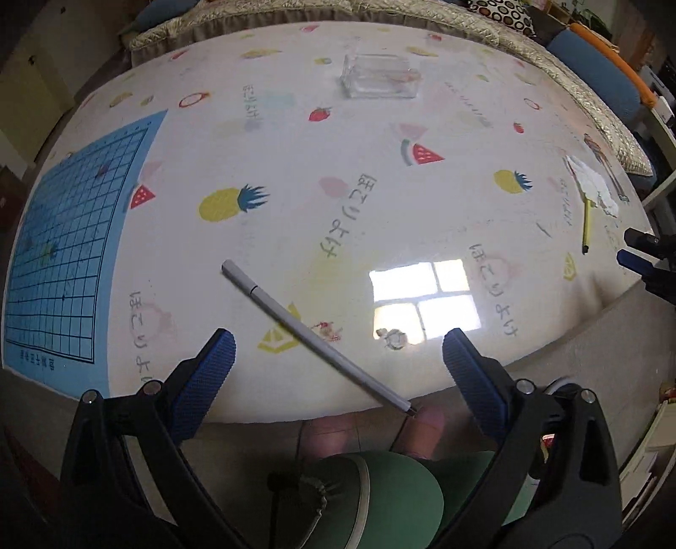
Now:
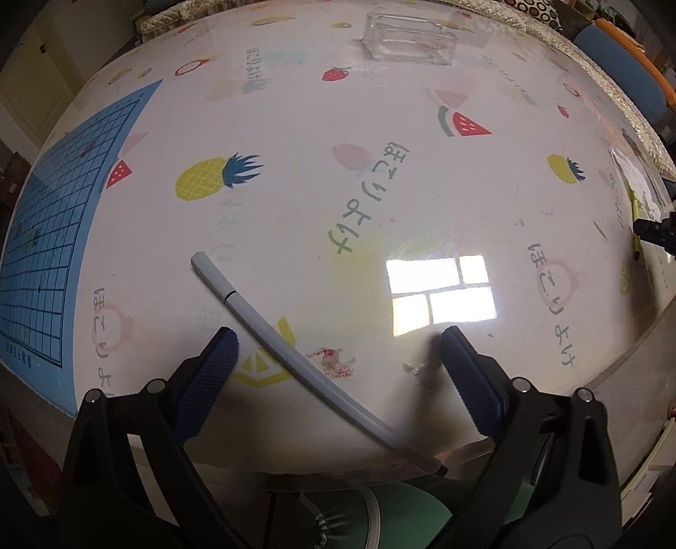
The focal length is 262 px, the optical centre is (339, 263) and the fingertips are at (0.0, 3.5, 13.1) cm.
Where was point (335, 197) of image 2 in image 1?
[322, 218]
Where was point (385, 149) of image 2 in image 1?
[358, 180]
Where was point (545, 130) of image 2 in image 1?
[496, 149]
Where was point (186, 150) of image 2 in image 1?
[203, 180]
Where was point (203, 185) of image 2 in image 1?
[222, 209]
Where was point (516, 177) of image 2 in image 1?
[463, 194]
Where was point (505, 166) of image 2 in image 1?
[454, 185]
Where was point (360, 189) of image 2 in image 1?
[340, 212]
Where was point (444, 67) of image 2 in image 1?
[409, 100]
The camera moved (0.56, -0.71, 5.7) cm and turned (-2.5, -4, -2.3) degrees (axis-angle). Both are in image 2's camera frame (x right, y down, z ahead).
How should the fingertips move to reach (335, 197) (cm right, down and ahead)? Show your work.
Match in image 1: (322, 218)
Lens distortion: small
Without the rotation = (322, 218) rotated by (2.5, 4, 2.3) degrees = (342, 206)
Shift in y = 206 - 197 = 9 px, too small to triangulate
Estimated depth: about 13.6 cm
Right of the camera = (x - centre x) * depth / focal length = (335 - 339) * 13.6 / 262 = -0.2 cm
Down from the camera = (y - centre y) * depth / focal length = (197 - 263) * 13.6 / 262 = -3.4 cm
From the fingertips = (right, down, depth) - fingertips = (-0.2, -3.4, 13.6) - (0.0, 3.5, 13.1) = (-0.2, -6.9, 0.5) cm
Between the fingers? no
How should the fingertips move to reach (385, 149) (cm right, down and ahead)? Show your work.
Match in image 1: (358, 180)
Lens distortion: too large to triangulate
Estimated depth: about 14.8 cm
Right of the camera: about 2.8 cm
Down from the camera: about -7.0 cm
From the fingertips = (right, down, depth) - fingertips = (2.8, -7.0, 14.8) - (0.0, 3.5, 13.1) = (2.8, -10.5, 1.7) cm
Between the fingers? no
